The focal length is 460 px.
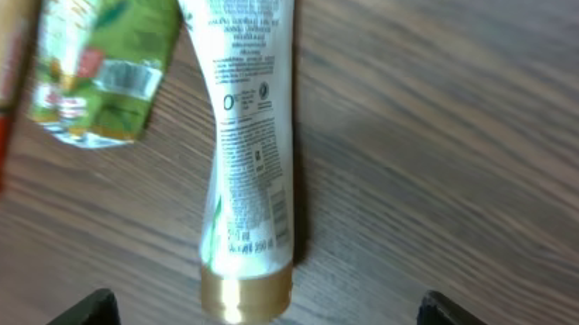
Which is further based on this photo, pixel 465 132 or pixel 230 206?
pixel 465 132

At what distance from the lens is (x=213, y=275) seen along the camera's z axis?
21.3cm

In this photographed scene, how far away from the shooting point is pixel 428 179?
8.94 inches

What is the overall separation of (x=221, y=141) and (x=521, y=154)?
5.37 inches

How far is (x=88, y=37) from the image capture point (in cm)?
20.1

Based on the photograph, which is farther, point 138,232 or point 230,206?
point 138,232

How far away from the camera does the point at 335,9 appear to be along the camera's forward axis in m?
0.218

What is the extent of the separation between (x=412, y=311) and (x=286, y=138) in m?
0.115

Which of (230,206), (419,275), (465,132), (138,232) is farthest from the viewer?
(138,232)

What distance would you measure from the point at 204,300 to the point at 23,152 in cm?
16.5

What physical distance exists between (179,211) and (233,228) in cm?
7.8

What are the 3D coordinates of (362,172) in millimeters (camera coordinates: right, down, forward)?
(37, 5, 234)

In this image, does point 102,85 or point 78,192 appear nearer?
point 102,85

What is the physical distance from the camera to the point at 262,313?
21.3cm

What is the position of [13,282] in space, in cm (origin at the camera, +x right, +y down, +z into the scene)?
(-19.8, 8.6, 31.8)

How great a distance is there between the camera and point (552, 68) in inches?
7.95

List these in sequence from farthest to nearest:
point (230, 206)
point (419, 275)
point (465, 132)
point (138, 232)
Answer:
point (138, 232) > point (419, 275) > point (465, 132) > point (230, 206)

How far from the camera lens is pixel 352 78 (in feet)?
0.734

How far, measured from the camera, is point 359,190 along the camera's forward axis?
23.7cm

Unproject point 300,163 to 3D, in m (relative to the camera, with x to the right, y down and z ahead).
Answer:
(0.006, 0.001, 0.242)

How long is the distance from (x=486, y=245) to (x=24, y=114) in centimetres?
27.8

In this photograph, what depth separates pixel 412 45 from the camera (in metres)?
0.213

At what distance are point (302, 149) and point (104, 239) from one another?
144 millimetres
